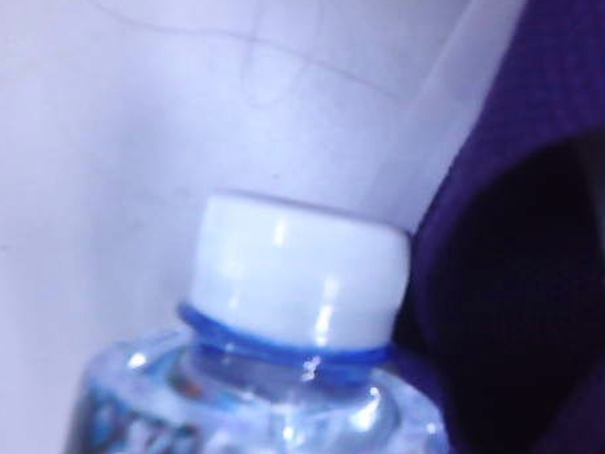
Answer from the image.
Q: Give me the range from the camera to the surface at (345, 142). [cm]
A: Approx. 12.0 cm.
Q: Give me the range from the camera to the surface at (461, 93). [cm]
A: Approx. 11.5 cm.
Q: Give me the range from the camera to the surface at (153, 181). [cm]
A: Approx. 12.9 cm.
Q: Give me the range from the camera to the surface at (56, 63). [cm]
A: Approx. 13.3 cm.
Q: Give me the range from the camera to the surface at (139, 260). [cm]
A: Approx. 13.0 cm.
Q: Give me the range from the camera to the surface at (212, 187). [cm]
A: Approx. 12.6 cm.
